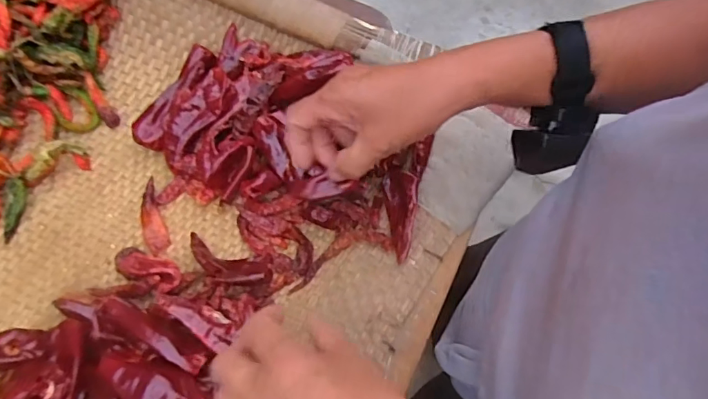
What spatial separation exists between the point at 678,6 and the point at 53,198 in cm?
53.2

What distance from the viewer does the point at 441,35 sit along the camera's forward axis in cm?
167.7

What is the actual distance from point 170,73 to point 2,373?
0.320 meters

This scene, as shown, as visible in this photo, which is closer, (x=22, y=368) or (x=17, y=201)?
(x=22, y=368)

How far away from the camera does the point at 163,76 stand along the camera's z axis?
1.707ft

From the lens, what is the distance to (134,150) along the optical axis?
48.9 cm

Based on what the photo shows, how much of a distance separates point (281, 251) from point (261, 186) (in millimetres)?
63

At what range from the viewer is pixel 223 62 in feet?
1.536

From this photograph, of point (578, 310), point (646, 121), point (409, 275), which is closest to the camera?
point (578, 310)

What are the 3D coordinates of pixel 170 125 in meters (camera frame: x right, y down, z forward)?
(-0.177, -0.071, 0.467)

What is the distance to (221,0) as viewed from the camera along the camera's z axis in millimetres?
483

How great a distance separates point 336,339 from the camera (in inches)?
11.74

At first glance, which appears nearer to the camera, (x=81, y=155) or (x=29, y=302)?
(x=29, y=302)

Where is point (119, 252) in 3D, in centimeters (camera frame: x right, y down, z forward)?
(-21.0, 4.7, 43.5)

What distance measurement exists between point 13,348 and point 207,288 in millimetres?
139

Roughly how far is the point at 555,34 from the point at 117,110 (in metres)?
0.425

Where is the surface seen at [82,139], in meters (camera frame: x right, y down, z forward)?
(-0.272, -0.060, 0.487)

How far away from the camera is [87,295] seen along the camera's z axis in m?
0.412

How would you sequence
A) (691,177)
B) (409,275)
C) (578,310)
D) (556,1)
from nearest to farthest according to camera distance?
(691,177) < (578,310) < (409,275) < (556,1)

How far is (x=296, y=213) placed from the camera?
1.498 ft

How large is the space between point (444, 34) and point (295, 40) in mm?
1306

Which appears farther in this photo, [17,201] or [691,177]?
[17,201]

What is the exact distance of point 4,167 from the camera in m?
0.433
